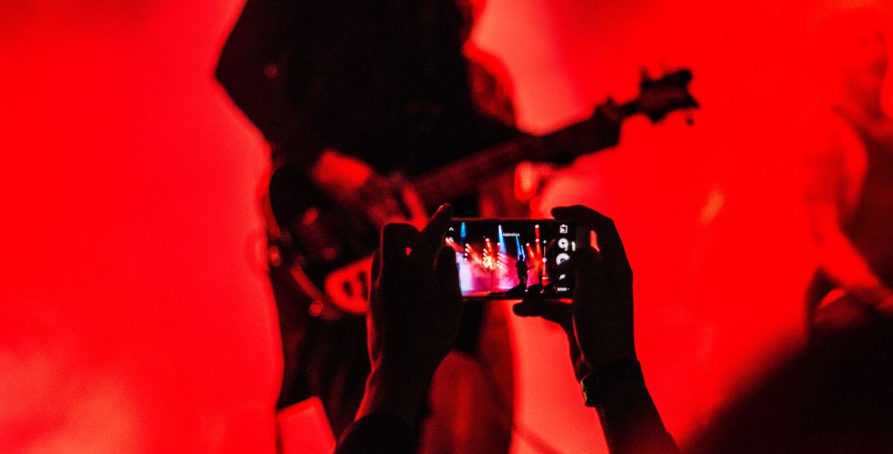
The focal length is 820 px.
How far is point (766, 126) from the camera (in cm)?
160.5
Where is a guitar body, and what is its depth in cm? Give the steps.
Pixel: (322, 241)
Opposite edges: (281, 166), (362, 312)
Size in the image = sqrt((362 - 281)^2 + (312 - 166)^2) = 167 px
Real size: about 33.1 cm
Depth = focal length * real size / size in the image = 820 * 33.1 / 167 = 162.5 cm
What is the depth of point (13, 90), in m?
1.707
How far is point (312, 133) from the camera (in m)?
1.611
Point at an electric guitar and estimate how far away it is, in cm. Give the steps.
Pixel: (348, 245)
Opposite edges: (273, 263), (691, 77)
Size in the image = sqrt((691 - 273)^2 + (263 - 77)^2) = 458 px
Real size: about 89.2 cm
Depth = focal length * real size / size in the image = 820 * 89.2 / 458 = 159.7 cm
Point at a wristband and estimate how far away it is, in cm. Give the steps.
Pixel: (609, 379)
Opposite edges: (583, 393), (638, 364)
Size in the image = sqrt((638 - 583)^2 + (393 - 364)^2) = 62 px
Real size: about 6.7 cm
Depth = focal length * real size / size in the image = 820 * 6.7 / 62 = 88.6 cm
